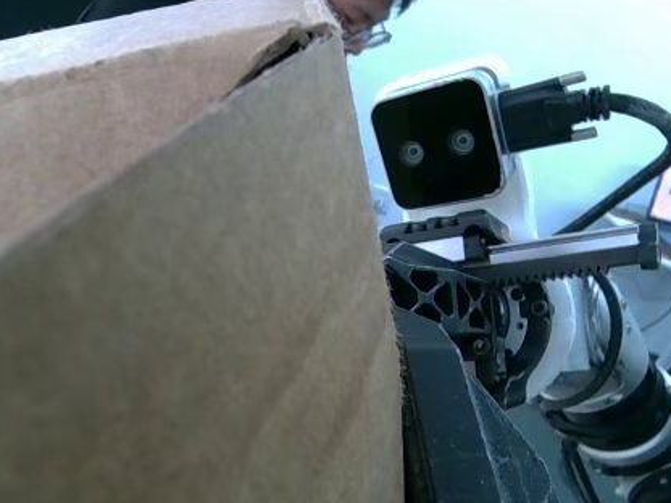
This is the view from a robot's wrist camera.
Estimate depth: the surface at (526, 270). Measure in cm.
That's 18.9 cm.
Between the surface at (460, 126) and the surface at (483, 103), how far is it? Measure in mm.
Roughly 10 mm.
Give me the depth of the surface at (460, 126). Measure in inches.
The camera is 8.5 in from the surface at (460, 126).
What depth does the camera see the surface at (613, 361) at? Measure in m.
That's 0.293 m.
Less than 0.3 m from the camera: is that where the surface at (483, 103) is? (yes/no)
yes
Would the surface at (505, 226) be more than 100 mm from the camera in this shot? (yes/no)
yes
